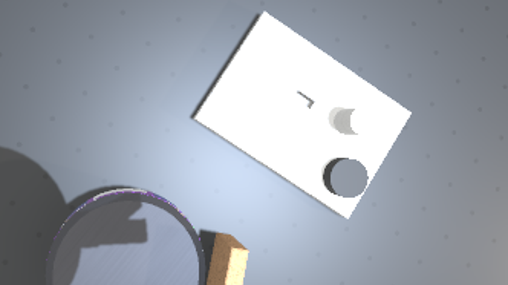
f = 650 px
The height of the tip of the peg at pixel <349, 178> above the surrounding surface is 0.6 in.
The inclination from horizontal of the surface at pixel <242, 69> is 0 deg.
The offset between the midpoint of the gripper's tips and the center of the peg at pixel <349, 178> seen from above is 4.3 in.
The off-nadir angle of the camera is 12 deg.
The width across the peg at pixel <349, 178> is 0.9 in.
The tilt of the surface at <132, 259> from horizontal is 0 deg.
